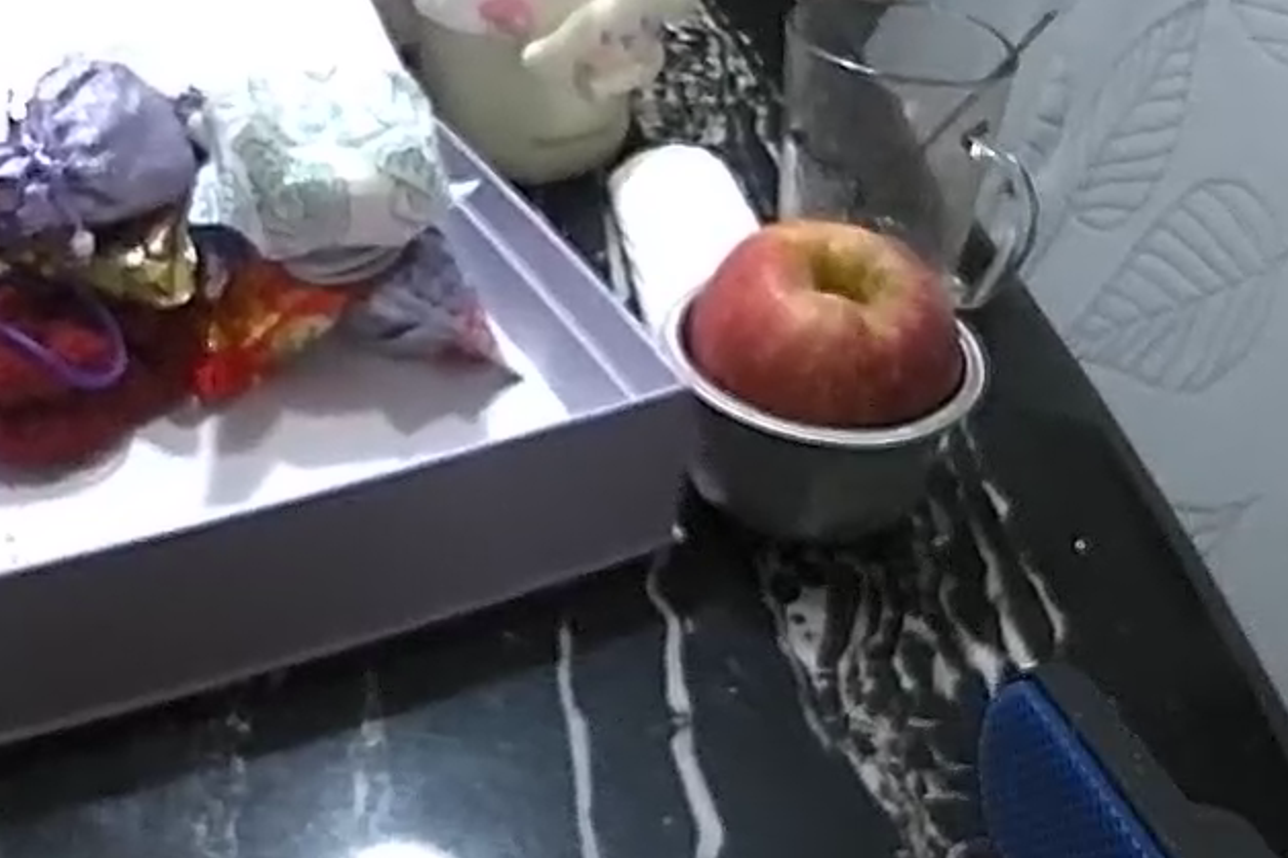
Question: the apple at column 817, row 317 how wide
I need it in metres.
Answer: 0.078 m

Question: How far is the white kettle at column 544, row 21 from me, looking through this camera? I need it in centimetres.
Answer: 50.4 cm

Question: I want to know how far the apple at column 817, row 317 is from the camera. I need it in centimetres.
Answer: 33.4 cm

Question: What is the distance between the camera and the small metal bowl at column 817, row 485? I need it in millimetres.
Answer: 344 mm

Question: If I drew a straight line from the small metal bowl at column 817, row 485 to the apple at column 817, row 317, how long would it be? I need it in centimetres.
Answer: 4.9 cm

